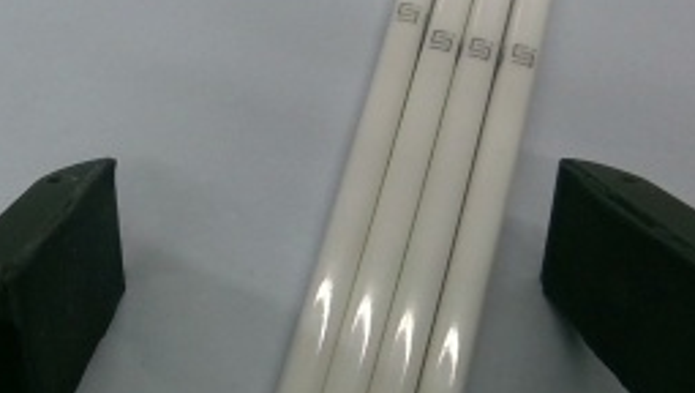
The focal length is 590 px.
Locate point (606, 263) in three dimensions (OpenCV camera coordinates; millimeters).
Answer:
(33, 8, 80)

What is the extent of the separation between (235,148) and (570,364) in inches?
2.74

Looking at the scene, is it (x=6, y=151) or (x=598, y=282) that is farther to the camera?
(x=6, y=151)

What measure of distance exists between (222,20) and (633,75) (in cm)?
8.8

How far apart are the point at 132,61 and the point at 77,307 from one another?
0.065 metres

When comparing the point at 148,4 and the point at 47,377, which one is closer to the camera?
the point at 47,377

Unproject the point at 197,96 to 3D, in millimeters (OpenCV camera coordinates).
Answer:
(-31, -20, 118)

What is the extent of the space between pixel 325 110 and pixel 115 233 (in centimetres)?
5.1

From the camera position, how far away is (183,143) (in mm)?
113

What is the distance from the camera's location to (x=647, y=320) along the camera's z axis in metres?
0.074

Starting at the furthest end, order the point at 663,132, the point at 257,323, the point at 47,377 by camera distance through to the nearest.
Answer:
the point at 663,132
the point at 257,323
the point at 47,377

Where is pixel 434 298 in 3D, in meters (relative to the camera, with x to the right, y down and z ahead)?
(0.014, 0.017, 0.101)

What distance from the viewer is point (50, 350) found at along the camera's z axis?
0.210ft

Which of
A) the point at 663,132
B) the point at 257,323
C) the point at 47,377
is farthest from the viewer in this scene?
the point at 663,132

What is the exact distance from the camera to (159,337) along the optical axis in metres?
0.098

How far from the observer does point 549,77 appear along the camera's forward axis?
0.419 feet

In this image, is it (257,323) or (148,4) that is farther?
(148,4)

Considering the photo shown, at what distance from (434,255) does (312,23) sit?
0.191 feet

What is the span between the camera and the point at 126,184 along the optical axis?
109 millimetres

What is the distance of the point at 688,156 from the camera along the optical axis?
123mm

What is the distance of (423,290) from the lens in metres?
0.101

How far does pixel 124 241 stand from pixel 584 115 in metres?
0.094

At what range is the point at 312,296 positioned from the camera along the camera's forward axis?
100 mm
